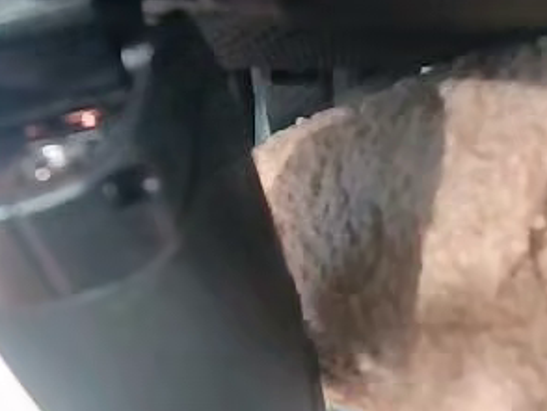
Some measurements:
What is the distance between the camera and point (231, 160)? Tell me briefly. Approximately 6.3cm.
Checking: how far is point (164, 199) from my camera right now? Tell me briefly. Looks like 5.5cm.
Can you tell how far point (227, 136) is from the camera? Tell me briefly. Depth: 6.3cm.
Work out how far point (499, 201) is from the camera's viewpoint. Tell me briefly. Roughly 6.7cm.
